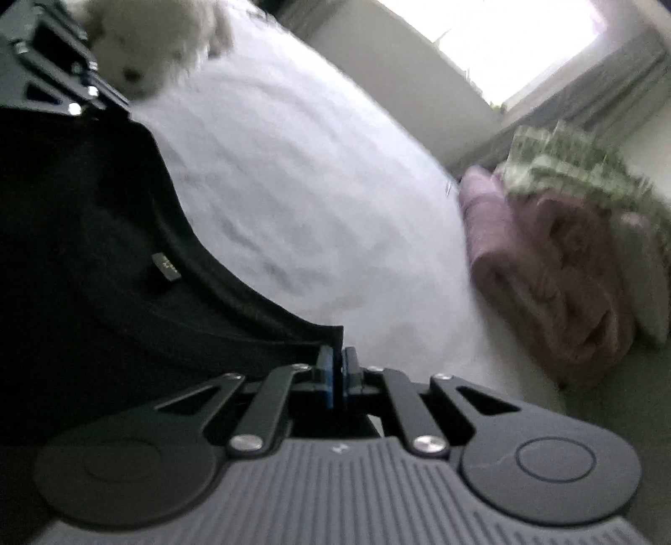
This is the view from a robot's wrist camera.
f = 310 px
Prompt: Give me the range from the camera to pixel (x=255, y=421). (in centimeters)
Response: Pixel (x=255, y=421) sits about 6.6 cm away.

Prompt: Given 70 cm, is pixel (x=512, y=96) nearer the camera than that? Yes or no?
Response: no

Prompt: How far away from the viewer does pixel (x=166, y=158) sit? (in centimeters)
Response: About 20.8 cm.

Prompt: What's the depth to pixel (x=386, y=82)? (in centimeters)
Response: It's 174.5 cm away.

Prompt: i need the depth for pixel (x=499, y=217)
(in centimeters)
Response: I'd estimate 63.9 cm.

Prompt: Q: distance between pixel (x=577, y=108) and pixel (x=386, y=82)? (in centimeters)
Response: Roughly 127.8 cm in a straight line.

